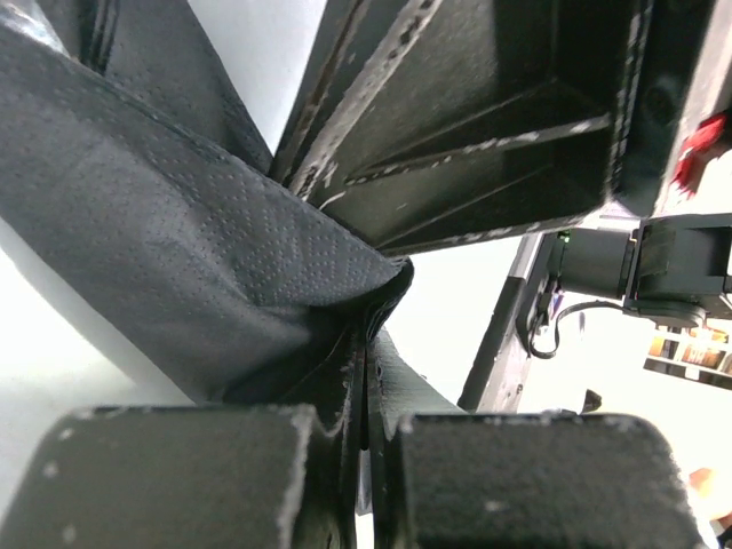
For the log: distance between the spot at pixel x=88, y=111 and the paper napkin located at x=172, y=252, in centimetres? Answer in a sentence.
distance from the spot at pixel x=88, y=111 to the paper napkin located at x=172, y=252 is roughly 2.9 cm
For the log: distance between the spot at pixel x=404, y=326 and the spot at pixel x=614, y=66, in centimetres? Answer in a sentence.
distance from the spot at pixel x=404, y=326 to the spot at pixel x=614, y=66 is roughly 14.1 cm
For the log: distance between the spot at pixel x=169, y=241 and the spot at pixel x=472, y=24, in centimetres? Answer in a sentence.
distance from the spot at pixel x=169, y=241 to the spot at pixel x=472, y=24 is roughly 7.1 cm
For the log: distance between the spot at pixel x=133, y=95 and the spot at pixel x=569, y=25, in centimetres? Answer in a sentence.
distance from the spot at pixel x=133, y=95 to the spot at pixel x=569, y=25 is roughly 8.4 cm
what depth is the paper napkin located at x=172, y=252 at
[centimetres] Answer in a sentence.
The distance between the lens and the paper napkin located at x=172, y=252 is 9.2 cm.
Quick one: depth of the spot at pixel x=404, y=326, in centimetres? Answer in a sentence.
In camera coordinates, the spot at pixel x=404, y=326 has a depth of 20.2 cm.
